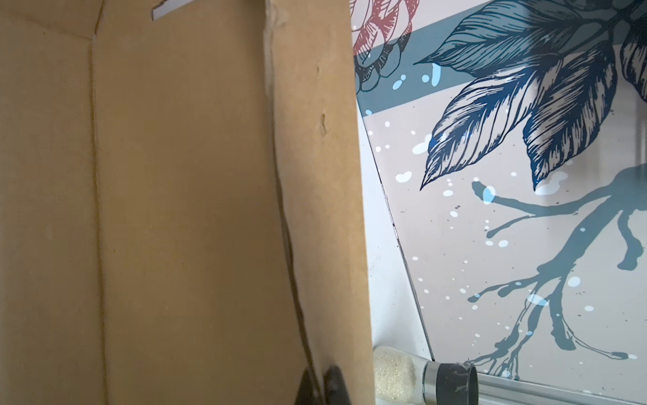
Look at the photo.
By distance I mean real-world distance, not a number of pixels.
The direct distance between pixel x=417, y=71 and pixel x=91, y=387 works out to 47.5 cm.
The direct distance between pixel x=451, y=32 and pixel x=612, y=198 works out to 30.1 cm.
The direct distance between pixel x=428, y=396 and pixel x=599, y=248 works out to 32.5 cm.
